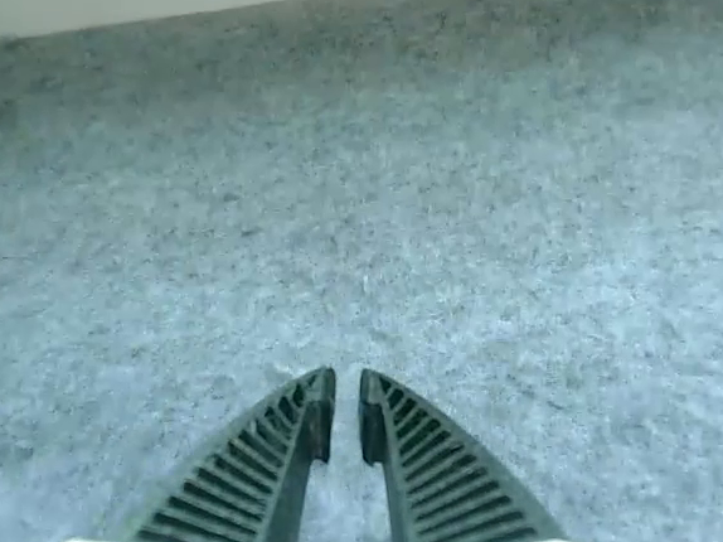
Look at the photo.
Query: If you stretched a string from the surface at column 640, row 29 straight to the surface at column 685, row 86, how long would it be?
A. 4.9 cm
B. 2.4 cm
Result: A
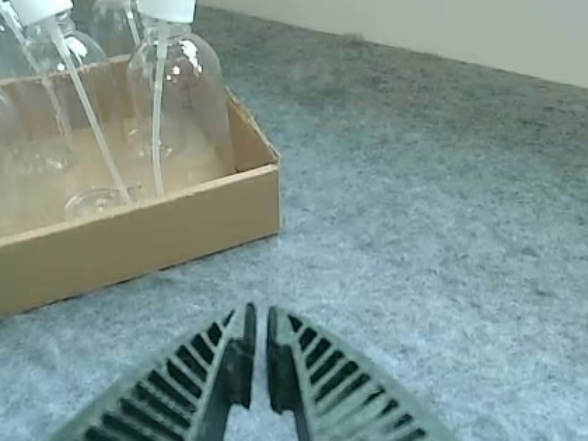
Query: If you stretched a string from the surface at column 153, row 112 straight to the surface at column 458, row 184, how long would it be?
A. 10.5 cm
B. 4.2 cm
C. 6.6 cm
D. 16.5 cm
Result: D
